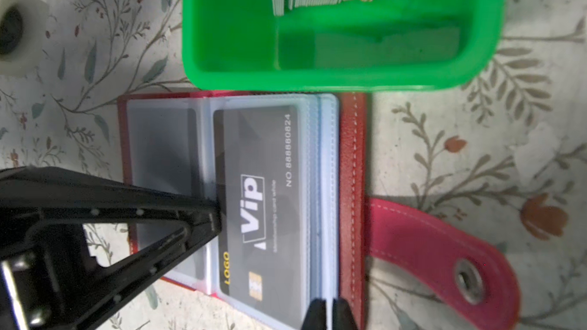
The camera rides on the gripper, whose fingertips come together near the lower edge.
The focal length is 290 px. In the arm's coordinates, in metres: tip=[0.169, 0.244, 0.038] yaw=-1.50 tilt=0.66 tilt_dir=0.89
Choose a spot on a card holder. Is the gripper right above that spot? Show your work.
Card holder: at (353, 187)
Going straight down, the gripper lands at: (354, 285)
Error right in the image: about 0.000 m
Error up in the image: about 0.036 m
Image right, in the arm's axes = (cos(yaw), sin(yaw)) = (cos(-1.50), sin(-1.50)) = (0.071, -0.997)
Image up, in the arm's axes = (-sin(yaw), cos(yaw)) = (0.997, 0.071)
Move = error right * image right + error up * image up = 0.000 * (0.071, -0.997) + 0.036 * (0.997, 0.071) = (0.036, 0.003) m
Target = tip + move = (0.169, 0.244) + (0.036, 0.003) = (0.205, 0.247) m
Distance to move = sqrt(0.036^2 + 0.003^2) = 0.036 m
Lined up (within 0.02 m)? 0.036 >= 0.02, so no
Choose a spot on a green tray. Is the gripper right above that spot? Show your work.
Green tray: at (225, 8)
Going straight down, the gripper lands at: (354, 285)
Error right in the image: about -0.040 m
Error up in the image: about 0.098 m
Image right, in the arm's axes = (cos(yaw), sin(yaw)) = (cos(-1.50), sin(-1.50)) = (0.071, -0.997)
Image up, in the arm's axes = (-sin(yaw), cos(yaw)) = (0.997, 0.071)
Move = error right * image right + error up * image up = -0.040 * (0.071, -0.997) + 0.098 * (0.997, 0.071) = (0.095, 0.047) m
Target = tip + move = (0.169, 0.244) + (0.095, 0.047) = (0.264, 0.291) m
Distance to move = sqrt(0.095^2 + 0.047^2) = 0.106 m
Lined up (within 0.02 m)? 0.106 >= 0.02, so no
